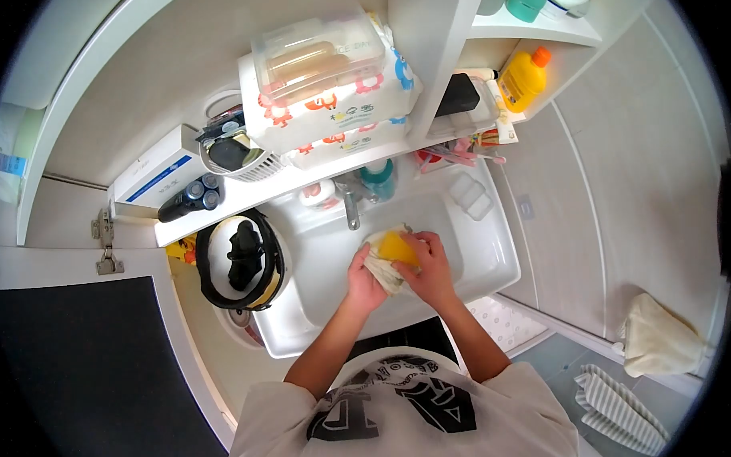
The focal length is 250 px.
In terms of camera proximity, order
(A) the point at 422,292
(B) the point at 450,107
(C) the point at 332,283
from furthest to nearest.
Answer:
(C) the point at 332,283
(A) the point at 422,292
(B) the point at 450,107

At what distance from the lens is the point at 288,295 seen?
69.5cm

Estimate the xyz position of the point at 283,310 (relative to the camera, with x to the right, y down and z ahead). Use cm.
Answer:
(-24.6, 25.1, 69.6)

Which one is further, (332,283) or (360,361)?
(332,283)

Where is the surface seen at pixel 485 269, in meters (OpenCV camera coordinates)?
(0.358, 0.126, 0.671)

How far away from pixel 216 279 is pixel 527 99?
74.9cm

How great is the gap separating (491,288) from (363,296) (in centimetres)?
43.7

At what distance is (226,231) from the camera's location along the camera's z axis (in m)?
0.568

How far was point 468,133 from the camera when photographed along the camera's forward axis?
1.080ft

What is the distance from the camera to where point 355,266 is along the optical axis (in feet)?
1.559

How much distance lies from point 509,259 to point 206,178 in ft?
2.518

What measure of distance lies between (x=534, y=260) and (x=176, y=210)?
839 mm

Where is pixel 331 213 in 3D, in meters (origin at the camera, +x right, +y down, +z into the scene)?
(-0.098, -0.043, 0.711)

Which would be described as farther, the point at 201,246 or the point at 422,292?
the point at 201,246

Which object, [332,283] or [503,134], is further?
[332,283]

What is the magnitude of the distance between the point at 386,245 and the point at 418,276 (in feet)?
0.281

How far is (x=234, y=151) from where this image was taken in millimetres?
288

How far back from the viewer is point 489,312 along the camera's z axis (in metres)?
1.437

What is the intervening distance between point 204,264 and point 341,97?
53.7cm

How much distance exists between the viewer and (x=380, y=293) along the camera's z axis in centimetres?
48.3

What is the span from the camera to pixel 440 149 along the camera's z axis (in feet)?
1.789

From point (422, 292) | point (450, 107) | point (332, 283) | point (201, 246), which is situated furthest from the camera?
point (332, 283)

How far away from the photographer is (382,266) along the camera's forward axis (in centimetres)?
48.0
